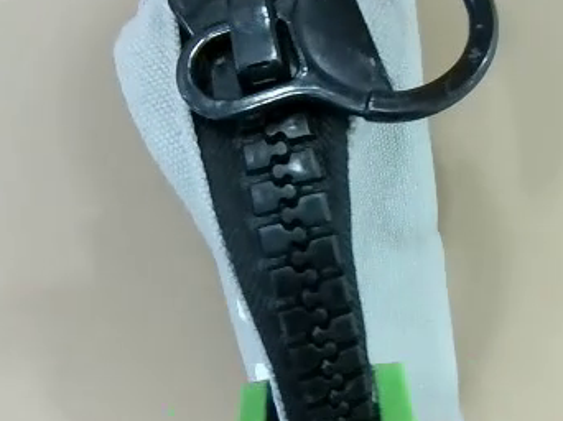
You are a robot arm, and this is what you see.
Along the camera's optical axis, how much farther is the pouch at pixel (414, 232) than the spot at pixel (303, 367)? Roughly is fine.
Close to 0.08 meters.
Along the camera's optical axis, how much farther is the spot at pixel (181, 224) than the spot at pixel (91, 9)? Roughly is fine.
Close to 0.03 meters.
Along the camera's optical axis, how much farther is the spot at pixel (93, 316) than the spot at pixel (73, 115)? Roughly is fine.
Close to 0.03 meters.
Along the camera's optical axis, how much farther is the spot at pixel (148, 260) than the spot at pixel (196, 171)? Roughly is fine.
Close to 0.10 meters.
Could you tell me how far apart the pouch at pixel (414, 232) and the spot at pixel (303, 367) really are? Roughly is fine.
Estimated: 0.09 meters.
